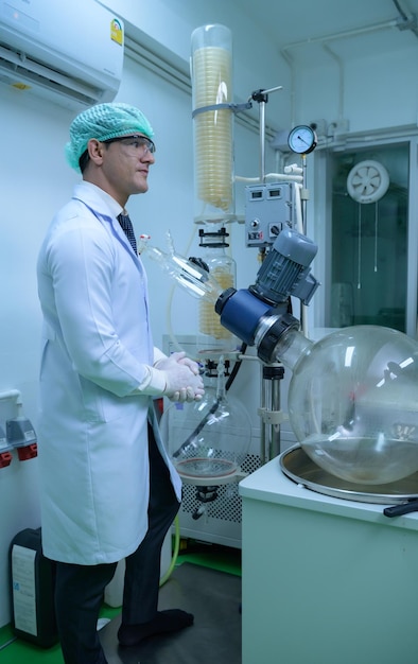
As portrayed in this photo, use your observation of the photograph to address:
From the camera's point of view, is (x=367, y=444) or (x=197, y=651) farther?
(x=197, y=651)

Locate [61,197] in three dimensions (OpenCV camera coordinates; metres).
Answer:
(-0.58, -0.53, 2.05)

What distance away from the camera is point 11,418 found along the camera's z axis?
184 centimetres

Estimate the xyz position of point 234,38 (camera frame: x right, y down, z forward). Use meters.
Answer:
(0.16, -1.77, 3.15)

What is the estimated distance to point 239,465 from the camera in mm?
2082

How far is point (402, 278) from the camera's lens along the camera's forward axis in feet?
13.1

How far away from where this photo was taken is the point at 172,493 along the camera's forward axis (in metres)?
1.69

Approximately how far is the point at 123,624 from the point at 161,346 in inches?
46.5

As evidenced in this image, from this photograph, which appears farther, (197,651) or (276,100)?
(276,100)

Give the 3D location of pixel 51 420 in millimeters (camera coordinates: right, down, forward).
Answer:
(-415, 234, 1377)

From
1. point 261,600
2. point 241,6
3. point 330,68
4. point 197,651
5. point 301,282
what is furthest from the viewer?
point 330,68

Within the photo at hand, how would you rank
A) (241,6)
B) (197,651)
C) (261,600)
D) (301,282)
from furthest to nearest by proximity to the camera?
(241,6) → (197,651) → (301,282) → (261,600)

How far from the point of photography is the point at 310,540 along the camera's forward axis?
1.03 m

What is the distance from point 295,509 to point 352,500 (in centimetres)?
11

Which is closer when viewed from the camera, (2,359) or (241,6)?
(2,359)

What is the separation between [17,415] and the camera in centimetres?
186

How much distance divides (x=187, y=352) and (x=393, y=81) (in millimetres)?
2750

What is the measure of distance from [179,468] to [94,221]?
99 centimetres

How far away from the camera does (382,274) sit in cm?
407

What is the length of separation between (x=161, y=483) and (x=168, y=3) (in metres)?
2.27

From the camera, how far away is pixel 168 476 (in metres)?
1.65

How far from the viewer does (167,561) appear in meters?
2.12

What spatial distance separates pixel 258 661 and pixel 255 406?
106cm
